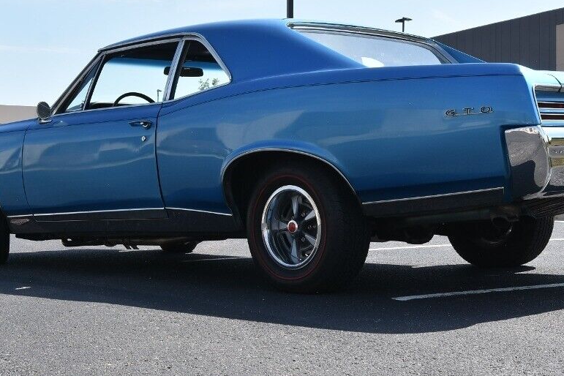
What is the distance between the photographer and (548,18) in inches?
1800

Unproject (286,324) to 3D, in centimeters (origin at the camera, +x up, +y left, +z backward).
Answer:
(-64, -2, -479)

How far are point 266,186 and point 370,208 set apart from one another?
2.26 ft

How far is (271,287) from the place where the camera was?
600 centimetres

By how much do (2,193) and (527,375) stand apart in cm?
491

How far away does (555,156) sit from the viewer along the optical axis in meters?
4.72

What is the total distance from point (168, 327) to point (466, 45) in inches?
1895

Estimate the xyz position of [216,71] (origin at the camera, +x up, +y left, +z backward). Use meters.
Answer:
(0.71, 0.40, -6.18)

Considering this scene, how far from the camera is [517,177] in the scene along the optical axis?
4.71 m

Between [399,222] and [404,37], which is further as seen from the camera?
[404,37]

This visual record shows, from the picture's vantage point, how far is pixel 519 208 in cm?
495

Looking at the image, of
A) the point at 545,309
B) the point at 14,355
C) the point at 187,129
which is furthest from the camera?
the point at 187,129

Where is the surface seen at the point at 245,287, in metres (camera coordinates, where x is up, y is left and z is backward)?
(-0.60, 0.22, -6.17)

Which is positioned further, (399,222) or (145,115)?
(145,115)

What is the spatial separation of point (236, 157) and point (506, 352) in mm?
2149

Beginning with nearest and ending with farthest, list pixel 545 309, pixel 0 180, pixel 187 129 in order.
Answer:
pixel 545 309 → pixel 187 129 → pixel 0 180

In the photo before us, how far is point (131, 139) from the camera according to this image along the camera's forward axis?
20.9ft

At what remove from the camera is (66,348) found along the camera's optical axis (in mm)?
4363

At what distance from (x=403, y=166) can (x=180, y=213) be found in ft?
5.47

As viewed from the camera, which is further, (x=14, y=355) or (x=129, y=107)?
(x=129, y=107)

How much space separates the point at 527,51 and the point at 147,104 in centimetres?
4296

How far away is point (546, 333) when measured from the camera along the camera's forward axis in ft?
14.6

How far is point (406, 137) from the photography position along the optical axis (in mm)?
4987
